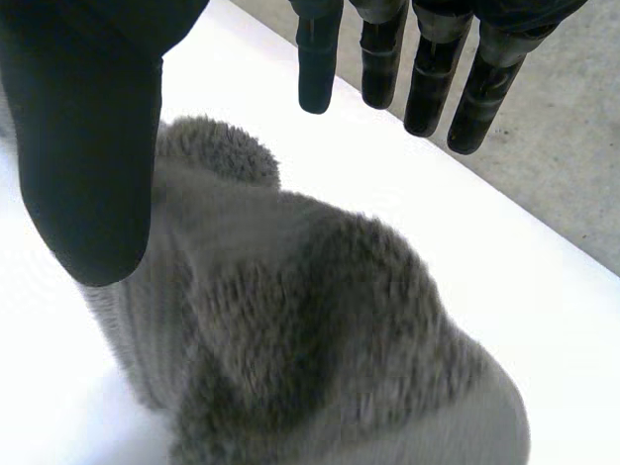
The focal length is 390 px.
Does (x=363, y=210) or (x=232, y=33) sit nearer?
(x=363, y=210)

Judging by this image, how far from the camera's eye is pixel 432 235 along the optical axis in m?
0.401

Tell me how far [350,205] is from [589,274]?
0.385 metres

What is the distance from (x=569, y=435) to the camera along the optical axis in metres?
0.279

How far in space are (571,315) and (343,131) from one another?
0.339m

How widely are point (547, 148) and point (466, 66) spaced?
0.175 metres

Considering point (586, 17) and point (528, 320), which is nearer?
point (528, 320)

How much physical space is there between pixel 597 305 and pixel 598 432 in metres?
0.220

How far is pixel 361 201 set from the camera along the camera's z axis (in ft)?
1.279

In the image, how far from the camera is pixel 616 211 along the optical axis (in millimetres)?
554

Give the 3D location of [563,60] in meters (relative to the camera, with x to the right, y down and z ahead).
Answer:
(0.352, -0.239, 0.540)

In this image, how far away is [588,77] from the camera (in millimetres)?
530

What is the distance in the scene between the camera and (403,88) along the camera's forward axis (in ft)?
2.213

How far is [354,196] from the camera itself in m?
0.392

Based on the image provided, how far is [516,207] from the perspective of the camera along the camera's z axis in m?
0.606

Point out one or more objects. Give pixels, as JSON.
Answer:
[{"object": "crumpled towel", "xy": [309, 324]}]

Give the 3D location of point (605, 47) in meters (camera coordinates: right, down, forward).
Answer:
(0.388, -0.243, 0.512)
